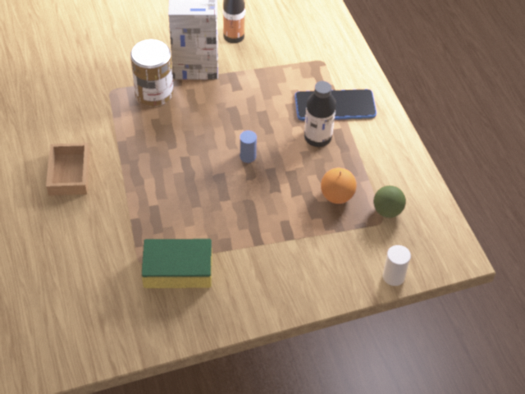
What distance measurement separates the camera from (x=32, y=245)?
1624 millimetres

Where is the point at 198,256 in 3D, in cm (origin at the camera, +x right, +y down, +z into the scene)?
(-10.5, 9.8, 156.9)

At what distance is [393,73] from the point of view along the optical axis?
9.030ft

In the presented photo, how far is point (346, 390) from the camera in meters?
2.13

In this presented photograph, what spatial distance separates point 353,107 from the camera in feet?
5.99

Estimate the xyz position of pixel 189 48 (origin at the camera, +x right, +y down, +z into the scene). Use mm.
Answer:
(-139, -282, 1806)

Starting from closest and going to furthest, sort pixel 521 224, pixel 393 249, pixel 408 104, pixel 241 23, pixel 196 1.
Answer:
1. pixel 393 249
2. pixel 196 1
3. pixel 241 23
4. pixel 521 224
5. pixel 408 104

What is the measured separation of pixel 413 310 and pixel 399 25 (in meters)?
1.00

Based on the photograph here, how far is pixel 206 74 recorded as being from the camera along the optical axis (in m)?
1.86

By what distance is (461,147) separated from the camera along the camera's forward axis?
2585 millimetres

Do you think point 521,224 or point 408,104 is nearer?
point 521,224

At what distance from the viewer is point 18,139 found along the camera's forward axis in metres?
1.77

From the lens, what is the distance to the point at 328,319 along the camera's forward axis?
5.086ft

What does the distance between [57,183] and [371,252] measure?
56.0 centimetres

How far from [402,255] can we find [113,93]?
664 millimetres

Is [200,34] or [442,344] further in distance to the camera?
[442,344]

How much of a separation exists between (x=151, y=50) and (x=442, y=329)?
977 mm
